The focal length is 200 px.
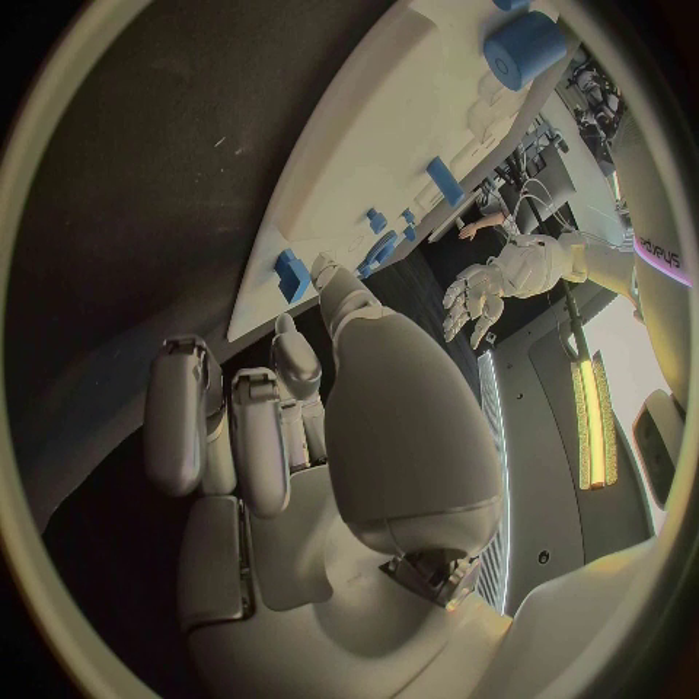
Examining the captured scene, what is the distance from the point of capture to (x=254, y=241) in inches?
4.14

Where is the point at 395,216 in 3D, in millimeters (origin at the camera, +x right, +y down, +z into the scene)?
(65, -136, 224)

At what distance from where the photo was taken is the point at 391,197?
0.149 m

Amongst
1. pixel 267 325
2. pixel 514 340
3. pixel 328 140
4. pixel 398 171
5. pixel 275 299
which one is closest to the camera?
pixel 328 140

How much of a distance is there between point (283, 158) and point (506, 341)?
3.354 metres

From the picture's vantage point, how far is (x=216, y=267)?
9.5cm

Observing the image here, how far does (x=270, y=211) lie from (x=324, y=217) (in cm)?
3.2

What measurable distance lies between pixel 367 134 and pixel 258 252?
8.0cm

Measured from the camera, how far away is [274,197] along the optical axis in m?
0.086

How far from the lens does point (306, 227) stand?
102 mm

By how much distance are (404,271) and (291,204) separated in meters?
1.749

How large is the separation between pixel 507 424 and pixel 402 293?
5.048ft

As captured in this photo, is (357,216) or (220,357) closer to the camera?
(357,216)

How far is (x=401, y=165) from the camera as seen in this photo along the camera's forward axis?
11.0 centimetres

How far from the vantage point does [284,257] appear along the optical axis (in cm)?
12.6

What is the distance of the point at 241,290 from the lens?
0.416 ft

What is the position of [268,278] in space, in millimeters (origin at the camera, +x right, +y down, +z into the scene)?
(-59, -44, 142)

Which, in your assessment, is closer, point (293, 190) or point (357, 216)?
point (293, 190)

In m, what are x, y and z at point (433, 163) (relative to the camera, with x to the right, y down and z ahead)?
(0.076, -0.126, 0.129)

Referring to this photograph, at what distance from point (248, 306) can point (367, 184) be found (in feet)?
0.385

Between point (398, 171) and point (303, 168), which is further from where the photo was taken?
point (398, 171)

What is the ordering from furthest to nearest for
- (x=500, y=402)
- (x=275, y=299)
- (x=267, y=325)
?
(x=500, y=402)
(x=267, y=325)
(x=275, y=299)

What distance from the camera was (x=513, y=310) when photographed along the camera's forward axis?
7.350 feet
